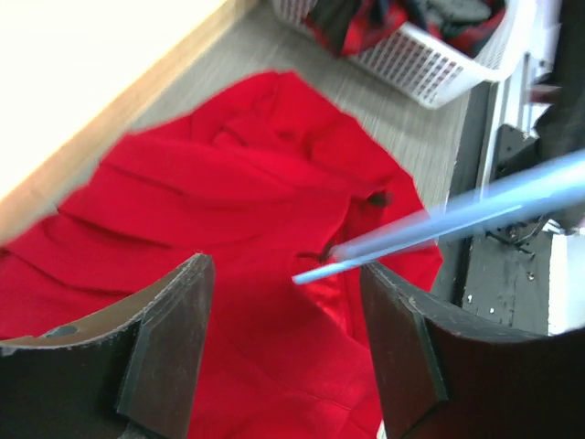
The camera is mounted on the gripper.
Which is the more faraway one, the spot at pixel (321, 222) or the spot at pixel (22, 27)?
The spot at pixel (22, 27)
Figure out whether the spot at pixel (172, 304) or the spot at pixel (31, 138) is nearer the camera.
The spot at pixel (172, 304)
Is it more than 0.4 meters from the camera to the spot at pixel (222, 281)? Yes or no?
No
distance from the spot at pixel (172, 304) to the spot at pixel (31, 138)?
0.354 meters
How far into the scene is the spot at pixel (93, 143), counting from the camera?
0.345 meters
